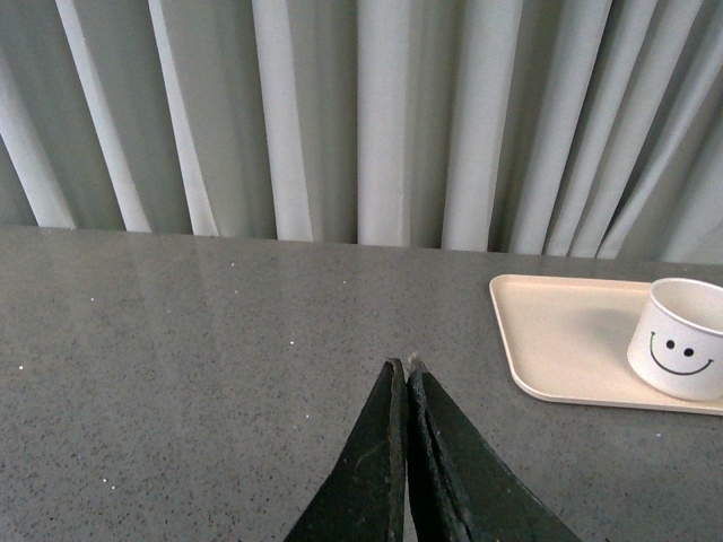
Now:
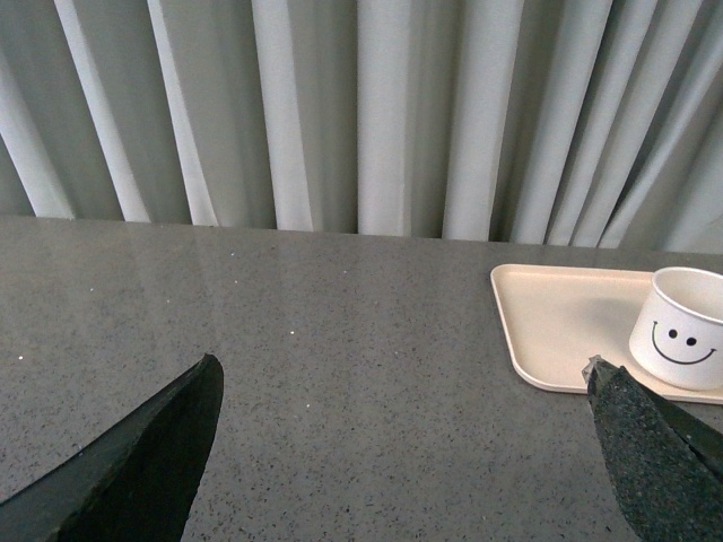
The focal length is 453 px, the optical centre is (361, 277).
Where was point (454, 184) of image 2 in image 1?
[453, 195]
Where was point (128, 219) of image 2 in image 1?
[129, 228]
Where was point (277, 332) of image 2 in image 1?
[277, 342]
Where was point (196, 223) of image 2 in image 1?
[196, 232]
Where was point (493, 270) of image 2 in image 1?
[491, 280]
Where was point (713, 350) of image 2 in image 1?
[710, 361]
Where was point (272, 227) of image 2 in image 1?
[273, 237]
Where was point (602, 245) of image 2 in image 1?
[600, 255]
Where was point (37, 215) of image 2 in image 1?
[39, 224]
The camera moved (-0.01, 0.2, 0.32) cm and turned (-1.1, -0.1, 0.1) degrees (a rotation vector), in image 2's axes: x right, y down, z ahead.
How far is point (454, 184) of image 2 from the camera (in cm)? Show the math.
Same point in image 1: (453, 195)
Lens distortion: small
Corrected for the turn = (453, 195) rotated by (1.1, 0.1, -0.1) degrees = (454, 186)
Shift in y = 186 - 184 = 2 px, too small to triangulate
Depth ≈ 65.6 cm
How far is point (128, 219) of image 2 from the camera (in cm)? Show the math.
Same point in image 1: (129, 228)
Lens distortion: small
Corrected for the turn = (129, 228) rotated by (1.1, 0.1, -0.1) degrees = (129, 220)
Shift in x = 129 - 128 = 1 px, too small to triangulate
Depth ≈ 74.1 cm
